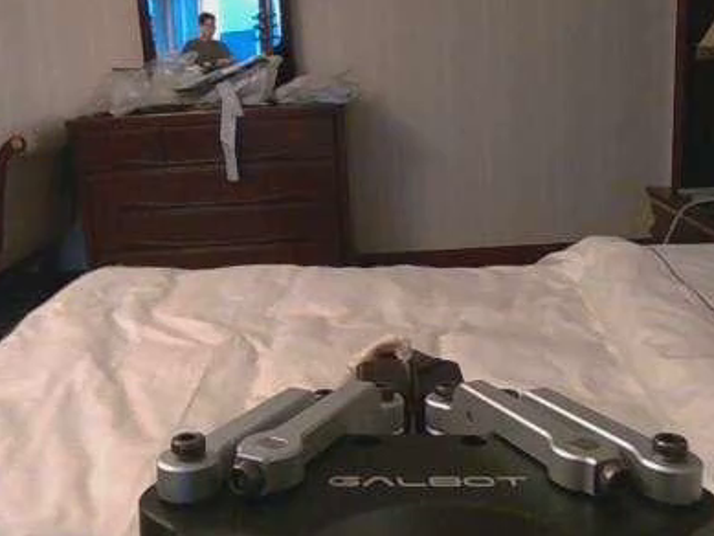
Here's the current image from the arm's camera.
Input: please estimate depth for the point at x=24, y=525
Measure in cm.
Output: roughly 78.7 cm
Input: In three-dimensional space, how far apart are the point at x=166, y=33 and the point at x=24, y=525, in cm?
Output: roughly 292.8 cm
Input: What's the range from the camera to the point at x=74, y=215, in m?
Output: roughly 3.560 m
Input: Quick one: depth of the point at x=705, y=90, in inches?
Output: roughly 126.7 in
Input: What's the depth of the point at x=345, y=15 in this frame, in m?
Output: roughly 3.323 m
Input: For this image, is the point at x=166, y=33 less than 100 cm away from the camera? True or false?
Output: false
